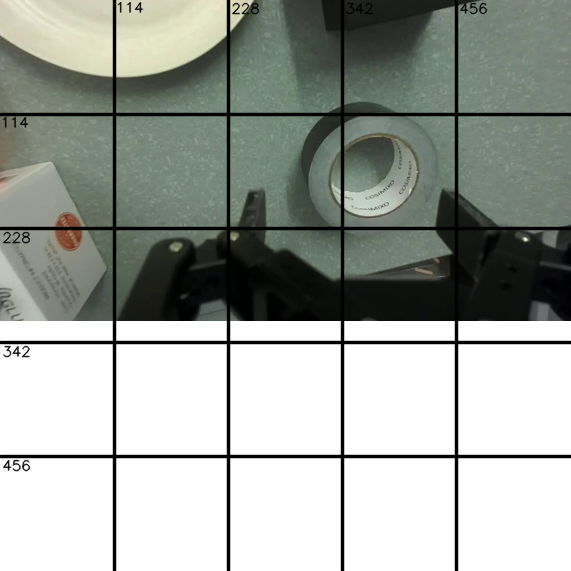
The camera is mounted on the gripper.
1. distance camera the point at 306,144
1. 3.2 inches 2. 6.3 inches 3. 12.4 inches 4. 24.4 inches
3
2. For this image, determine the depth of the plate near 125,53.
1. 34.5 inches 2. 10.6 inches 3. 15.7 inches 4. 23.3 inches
2
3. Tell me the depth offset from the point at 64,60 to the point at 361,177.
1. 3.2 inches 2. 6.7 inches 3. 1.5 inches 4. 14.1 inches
1
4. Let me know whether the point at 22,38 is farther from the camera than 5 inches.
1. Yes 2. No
1
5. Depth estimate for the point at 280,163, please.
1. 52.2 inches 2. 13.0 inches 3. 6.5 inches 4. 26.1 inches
2
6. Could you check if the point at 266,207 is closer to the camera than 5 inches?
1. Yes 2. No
2
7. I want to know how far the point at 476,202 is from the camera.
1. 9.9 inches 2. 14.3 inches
2
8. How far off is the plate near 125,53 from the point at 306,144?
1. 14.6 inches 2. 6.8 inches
2
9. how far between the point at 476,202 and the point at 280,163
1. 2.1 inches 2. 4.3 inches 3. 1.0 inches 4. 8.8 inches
4
